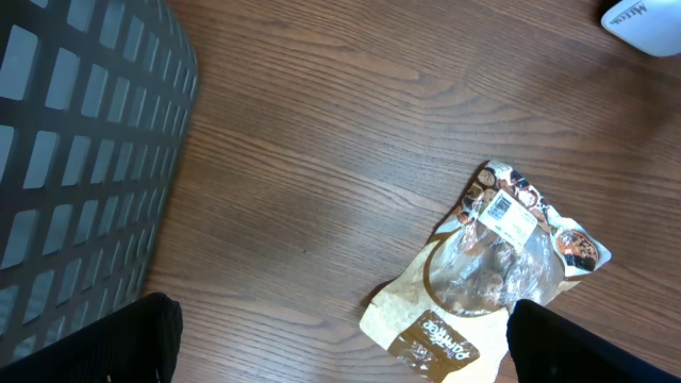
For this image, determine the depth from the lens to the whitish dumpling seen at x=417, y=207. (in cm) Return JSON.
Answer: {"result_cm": null}
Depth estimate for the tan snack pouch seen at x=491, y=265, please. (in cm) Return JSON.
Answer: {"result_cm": 34.8}
